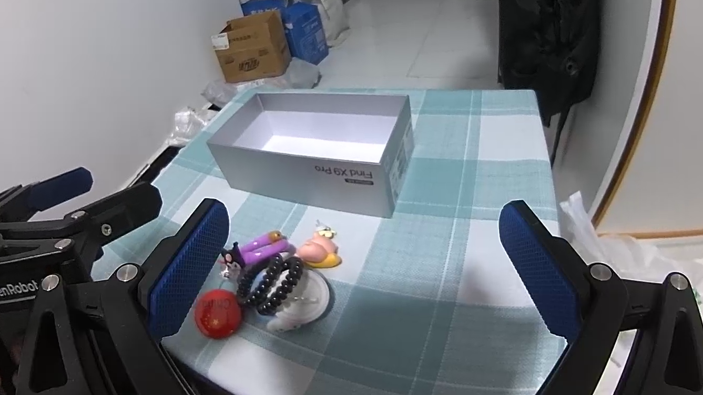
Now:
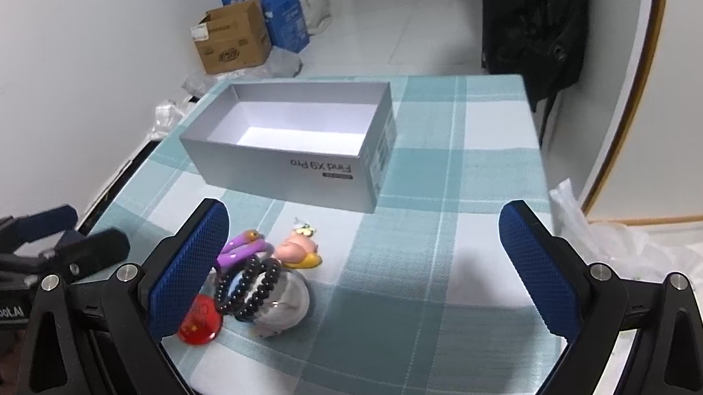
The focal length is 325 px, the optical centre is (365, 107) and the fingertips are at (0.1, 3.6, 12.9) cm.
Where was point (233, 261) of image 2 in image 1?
[257, 259]
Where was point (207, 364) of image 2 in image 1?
[226, 355]
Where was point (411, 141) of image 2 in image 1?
[429, 151]
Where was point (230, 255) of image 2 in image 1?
[255, 253]
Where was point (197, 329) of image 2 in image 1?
[218, 322]
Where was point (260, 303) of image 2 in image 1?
[283, 297]
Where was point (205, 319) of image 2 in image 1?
[227, 312]
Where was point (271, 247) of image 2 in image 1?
[293, 247]
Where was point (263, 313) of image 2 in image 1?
[285, 307]
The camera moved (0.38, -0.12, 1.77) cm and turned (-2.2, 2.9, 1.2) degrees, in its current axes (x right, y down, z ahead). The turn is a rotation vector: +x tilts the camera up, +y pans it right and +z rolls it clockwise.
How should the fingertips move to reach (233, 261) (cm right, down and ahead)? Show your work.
Same point in image 1: (257, 259)
Lens distortion: too large to triangulate
Depth by eye ≈ 19.0 cm
Right of the camera ≈ -9.0 cm
Down from the camera ≈ 10.5 cm
From the fingertips = (right, down, depth) - fingertips = (-9.0, 10.5, 19.0) - (0.1, 3.6, 12.9) = (-9.1, 6.9, 6.1) cm
Is that point where the fingertips would close? no
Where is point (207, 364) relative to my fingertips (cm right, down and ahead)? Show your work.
Same point in image 1: (226, 355)
Lens distortion: too large to triangulate
Depth by eye ≈ 14.8 cm
Right of the camera ≈ -10.7 cm
Down from the camera ≈ 17.4 cm
From the fingertips = (right, down, depth) - fingertips = (-10.7, 17.4, 14.8) - (0.1, 3.6, 12.9) = (-10.8, 13.8, 1.9) cm
Is that point where the fingertips would close? no
